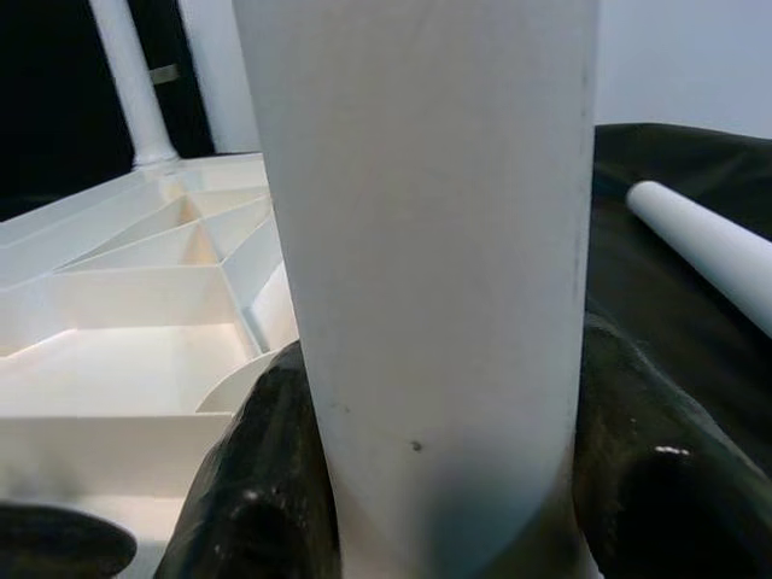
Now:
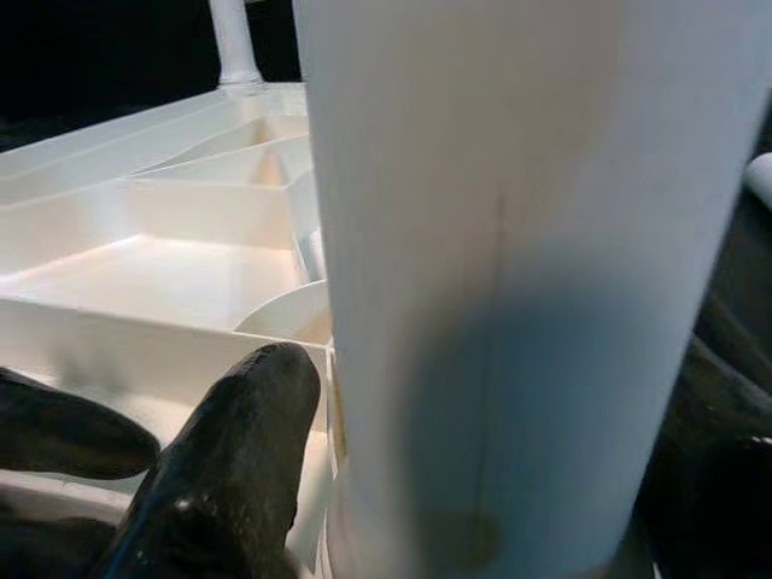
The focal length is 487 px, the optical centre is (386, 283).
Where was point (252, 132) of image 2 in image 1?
[176, 211]
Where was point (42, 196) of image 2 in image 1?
out of view
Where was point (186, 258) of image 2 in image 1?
[125, 347]
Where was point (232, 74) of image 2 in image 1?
[147, 155]
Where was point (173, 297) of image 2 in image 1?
[117, 389]
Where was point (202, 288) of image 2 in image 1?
[147, 376]
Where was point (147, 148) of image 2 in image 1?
[67, 239]
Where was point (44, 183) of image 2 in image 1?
out of view
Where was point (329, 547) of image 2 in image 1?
out of view
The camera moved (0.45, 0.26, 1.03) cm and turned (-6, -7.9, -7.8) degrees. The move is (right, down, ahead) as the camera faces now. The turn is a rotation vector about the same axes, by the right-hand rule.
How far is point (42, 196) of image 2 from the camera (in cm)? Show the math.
Match in image 1: out of view, so can't triangulate
Depth by eye: about 25.5 cm
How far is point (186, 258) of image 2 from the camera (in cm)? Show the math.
Match in image 1: (125, 347)
Lens distortion: small
Without the rotation = (125, 347) rotated by (6, 7.9, 7.8) degrees = (204, 264)
Parallax in x = 204 - 186 = 18 px
Pixels from centre = 204 - 386 = -182 px
Depth = (focal length * move right - pixels from centre * move ahead) / parallax = (487 * 0.45 - (-182) * 1.03) / 18 = (219.15 - (-187.46)) / 18 = 406.61 / 18 = 22.6 cm
